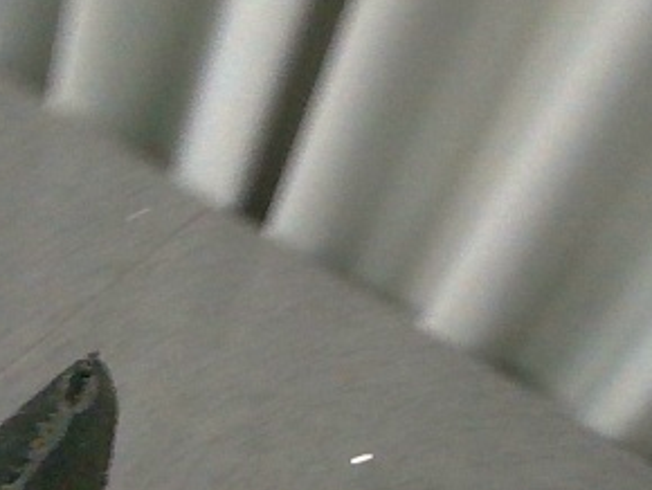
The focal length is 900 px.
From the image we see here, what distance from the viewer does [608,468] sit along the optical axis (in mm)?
520

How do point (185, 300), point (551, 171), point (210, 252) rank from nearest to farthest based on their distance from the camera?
point (551, 171) → point (185, 300) → point (210, 252)

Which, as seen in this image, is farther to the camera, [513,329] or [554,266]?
[513,329]

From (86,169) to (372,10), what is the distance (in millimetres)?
221

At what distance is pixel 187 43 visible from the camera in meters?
0.588

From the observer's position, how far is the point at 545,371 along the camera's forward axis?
0.576 meters

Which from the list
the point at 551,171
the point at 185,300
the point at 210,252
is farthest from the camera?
the point at 210,252

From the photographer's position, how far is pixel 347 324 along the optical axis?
1.795 ft

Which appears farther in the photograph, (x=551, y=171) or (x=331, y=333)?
(x=331, y=333)

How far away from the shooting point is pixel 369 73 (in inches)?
19.49

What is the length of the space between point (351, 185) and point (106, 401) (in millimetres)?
453

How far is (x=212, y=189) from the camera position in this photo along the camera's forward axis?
0.591 metres

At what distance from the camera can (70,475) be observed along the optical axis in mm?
90

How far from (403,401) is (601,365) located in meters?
0.131

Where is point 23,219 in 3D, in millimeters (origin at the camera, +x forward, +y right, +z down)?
(525, -176, -16)

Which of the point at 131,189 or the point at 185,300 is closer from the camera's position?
the point at 185,300

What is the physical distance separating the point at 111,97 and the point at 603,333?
35.3 cm

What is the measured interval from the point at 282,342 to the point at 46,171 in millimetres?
188

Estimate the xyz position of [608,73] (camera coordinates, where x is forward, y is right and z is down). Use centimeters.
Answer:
(43.7, 14.1, -8.6)

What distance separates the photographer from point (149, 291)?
515 millimetres

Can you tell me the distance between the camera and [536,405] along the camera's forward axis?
543 millimetres

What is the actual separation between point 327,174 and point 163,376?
0.515 feet

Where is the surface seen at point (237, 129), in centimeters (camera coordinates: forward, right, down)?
(55.5, -5.5, -7.2)
